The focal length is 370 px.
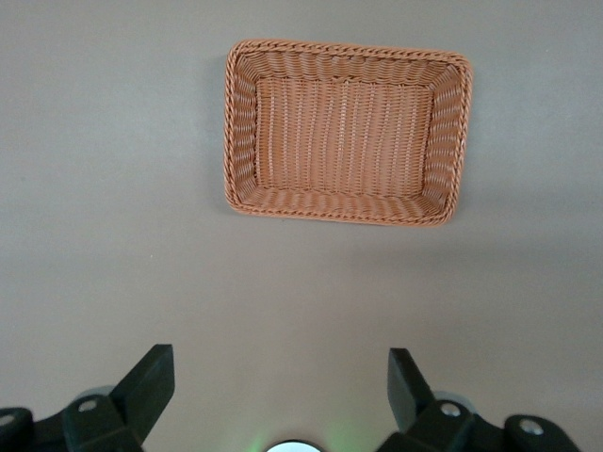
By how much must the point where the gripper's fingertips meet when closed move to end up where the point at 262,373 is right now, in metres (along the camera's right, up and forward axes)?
(-0.067, -0.201, 0.503)

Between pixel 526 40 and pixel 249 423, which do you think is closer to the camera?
pixel 526 40

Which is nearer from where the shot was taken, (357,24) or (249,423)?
(357,24)

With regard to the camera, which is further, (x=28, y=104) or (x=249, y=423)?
(x=249, y=423)

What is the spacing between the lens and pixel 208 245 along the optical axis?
62.3 centimetres

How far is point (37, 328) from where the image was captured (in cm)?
66.1

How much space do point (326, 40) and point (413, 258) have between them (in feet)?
1.233

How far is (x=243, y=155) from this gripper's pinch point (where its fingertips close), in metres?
0.442

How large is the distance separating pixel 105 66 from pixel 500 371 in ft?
2.776

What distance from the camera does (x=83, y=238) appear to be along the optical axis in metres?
0.626

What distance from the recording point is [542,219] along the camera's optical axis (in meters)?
0.600

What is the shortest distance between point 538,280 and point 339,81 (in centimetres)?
47.2

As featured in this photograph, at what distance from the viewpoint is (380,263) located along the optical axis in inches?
24.47

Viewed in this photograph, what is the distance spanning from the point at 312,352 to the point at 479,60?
1.813 ft

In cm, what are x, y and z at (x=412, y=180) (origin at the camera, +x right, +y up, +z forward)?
(17.3, 8.0, 58.7)

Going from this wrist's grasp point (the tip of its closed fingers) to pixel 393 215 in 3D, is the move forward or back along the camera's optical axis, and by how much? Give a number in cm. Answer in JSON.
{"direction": "forward", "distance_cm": 39.1}

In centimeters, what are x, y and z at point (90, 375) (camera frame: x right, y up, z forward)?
(-39.9, -27.2, 67.7)

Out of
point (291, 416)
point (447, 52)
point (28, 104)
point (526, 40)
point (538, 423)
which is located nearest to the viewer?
point (538, 423)

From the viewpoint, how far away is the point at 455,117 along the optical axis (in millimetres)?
520

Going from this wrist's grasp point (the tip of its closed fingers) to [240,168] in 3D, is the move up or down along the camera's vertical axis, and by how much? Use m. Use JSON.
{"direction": "up", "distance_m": 0.157}

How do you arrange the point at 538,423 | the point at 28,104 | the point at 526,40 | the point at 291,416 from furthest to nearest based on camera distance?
the point at 291,416 → the point at 28,104 → the point at 526,40 → the point at 538,423

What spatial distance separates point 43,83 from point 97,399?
25.57 inches

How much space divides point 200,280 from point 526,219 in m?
0.560

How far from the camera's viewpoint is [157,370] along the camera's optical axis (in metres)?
0.139

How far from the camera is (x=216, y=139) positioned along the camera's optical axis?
58.8cm

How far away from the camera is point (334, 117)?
1.870ft

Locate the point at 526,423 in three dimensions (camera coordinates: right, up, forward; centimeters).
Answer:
(5.9, -5.1, 9.6)
